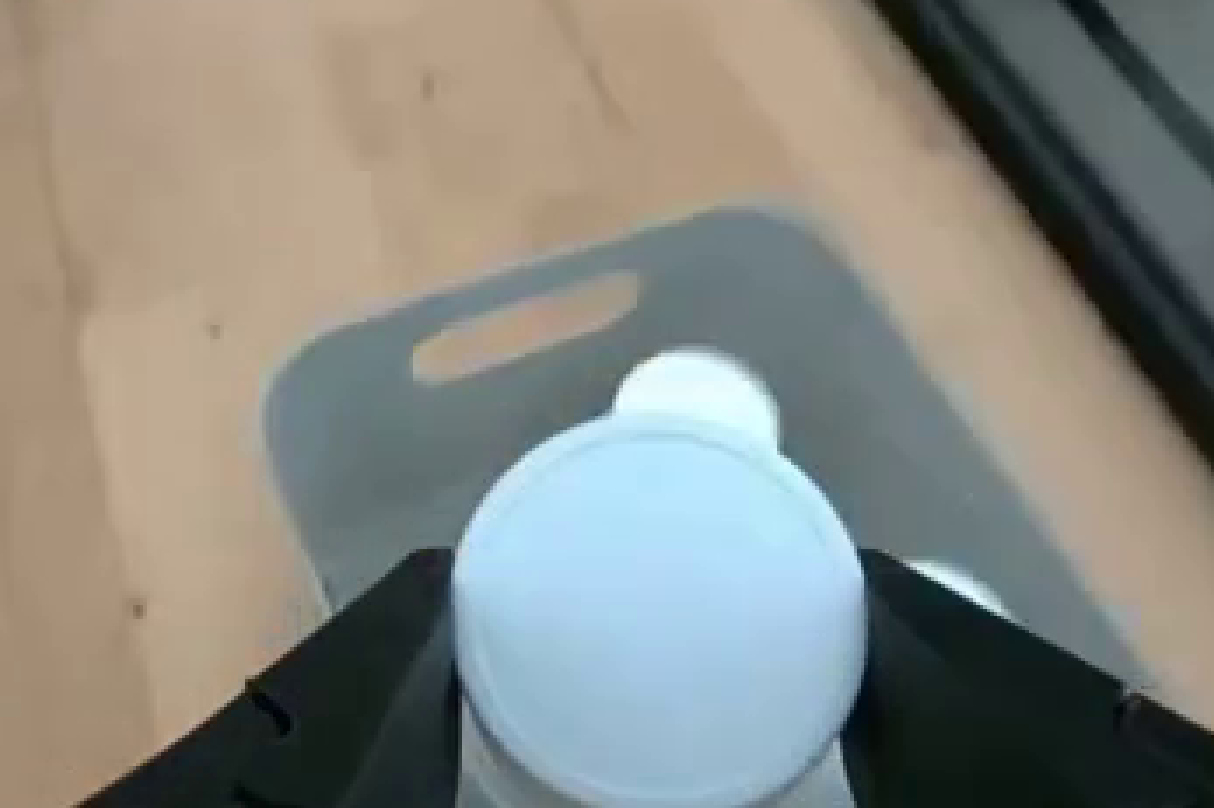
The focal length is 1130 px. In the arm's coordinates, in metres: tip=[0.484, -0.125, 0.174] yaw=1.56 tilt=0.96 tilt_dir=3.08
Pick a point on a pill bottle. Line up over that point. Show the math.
Pill bottle: pixel (655, 624)
Where the gripper would land: (640, 591)
Gap right in the image ≈ -0.001 m
Gap up in the image ≈ -0.009 m
Image right, in the arm's axes = (cos(yaw), sin(yaw)) = (cos(1.56), sin(1.56)) = (0.011, 1.000)
Image up, in the arm's axes = (-sin(yaw), cos(yaw)) = (-1.000, 0.011)
Move = gap right * image right + gap up * image up = -0.001 * (0.011, 1.000) + (-0.009) * (-1.000, 0.011) = (0.009, -0.001) m
New position = tip + move = (0.484, -0.125) + (0.009, -0.001) = (0.493, -0.126) m
Length of the move = sqrt(0.009^2 + (-0.001)^2) = 0.009 m
Lined up before moving (within 0.02 m)? 0.009 < 0.02, so yes
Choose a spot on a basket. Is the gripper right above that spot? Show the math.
Basket: pixel (453, 397)
Where the gripper would land: (640, 591)
Gap right in the image ≈ -0.020 m
Gap up in the image ≈ 0.103 m
Image right, in the arm's axes = (cos(yaw), sin(yaw)) = (cos(1.56), sin(1.56)) = (0.011, 1.000)
Image up, in the arm's axes = (-sin(yaw), cos(yaw)) = (-1.000, 0.011)
Move = gap right * image right + gap up * image up = -0.020 * (0.011, 1.000) + 0.103 * (-1.000, 0.011) = (-0.103, -0.019) m
New position = tip + move = (0.484, -0.125) + (-0.103, -0.019) = (0.381, -0.144) m
Length of the move = sqrt((-0.103)^2 + (-0.019)^2) = 0.105 m
Lined up (within 0.02 m)? 0.105 >= 0.02, so no
